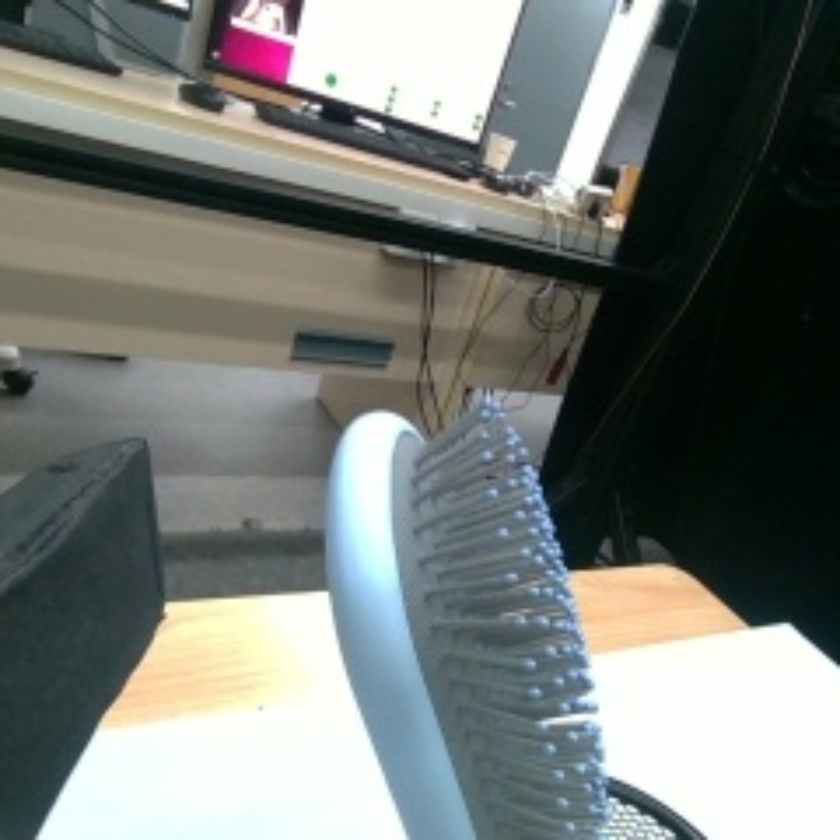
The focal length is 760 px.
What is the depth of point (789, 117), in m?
1.241
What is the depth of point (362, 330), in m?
1.500
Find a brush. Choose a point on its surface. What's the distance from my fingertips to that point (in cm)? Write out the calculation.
Where the fingertips would meet: pixel (500, 470), depth ≈ 11.4 cm
Brush: pixel (446, 572), depth ≈ 12.9 cm
Forward = object depth − fingertip depth = 12.9 − 11.4 = 1.5 cm
Right of the fingertips ≈ -0.8 cm
Down from the fingertips ≈ 1.8 cm
Straight-line distance = √(forward² + right² + down²) = √(1.5² + (-0.8)² + 1.8²) = 2.5 cm
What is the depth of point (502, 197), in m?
1.498
